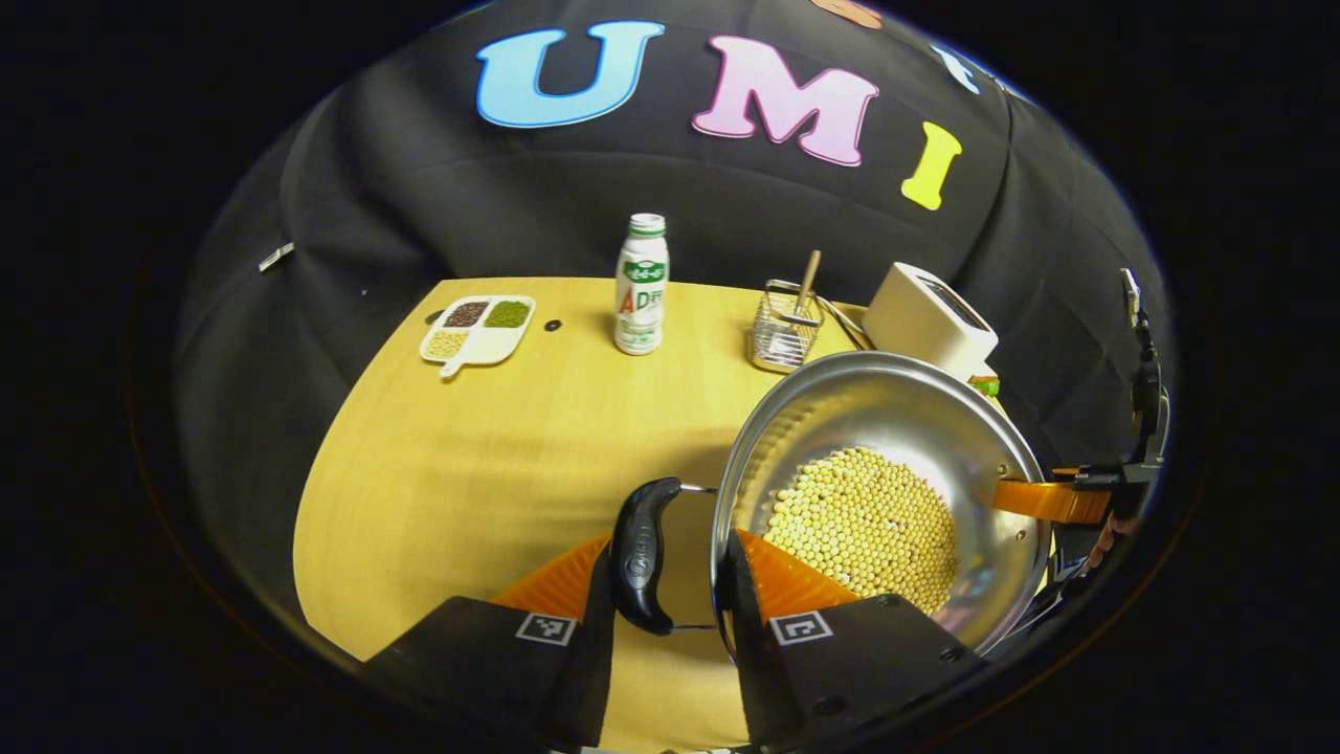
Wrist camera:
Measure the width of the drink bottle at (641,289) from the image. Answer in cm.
6.0 cm or so.
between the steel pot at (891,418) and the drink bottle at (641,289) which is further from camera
Farther: the drink bottle
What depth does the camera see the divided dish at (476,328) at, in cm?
About 43.4 cm from the camera.
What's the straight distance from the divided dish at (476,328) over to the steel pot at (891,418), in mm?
Just about 525 mm.
